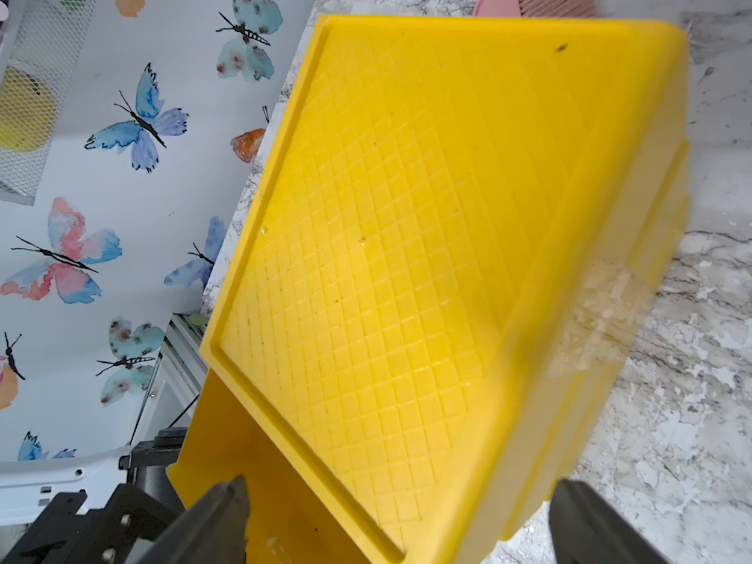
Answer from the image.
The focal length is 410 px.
Robot, how far forward along the gripper's axis is the pulled-out yellow plastic drawer at (x=470, y=211) from your fingertips in cm?
About 9.1 centimetres.
For the next grasp on the pulled-out yellow plastic drawer at (x=470, y=211), shift left or shift right?
Right.
